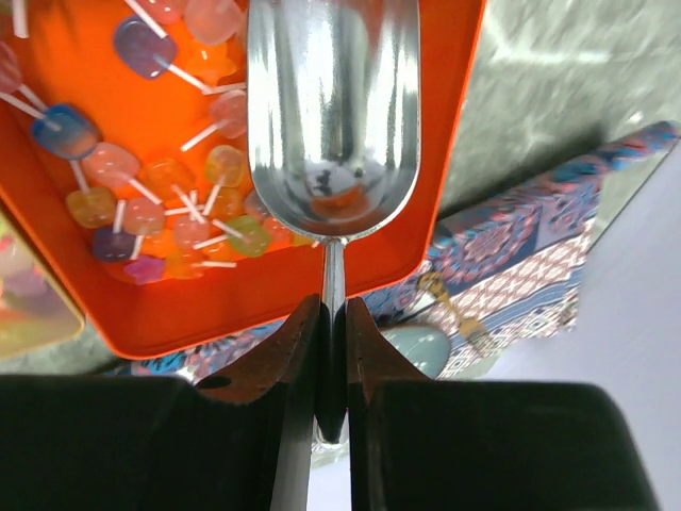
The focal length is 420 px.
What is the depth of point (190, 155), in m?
0.210
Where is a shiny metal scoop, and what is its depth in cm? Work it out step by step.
Pixel: (334, 66)
Endpoints: (252, 179), (415, 179)
Size in pixels = 415 - 252 = 163 px
Physical size ≈ 5.0 cm
Distance from the camera = focal length * physical size / size in pixels = 420 * 5.0 / 163 = 12.9 cm
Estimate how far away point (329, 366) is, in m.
0.115
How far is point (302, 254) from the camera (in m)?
0.260
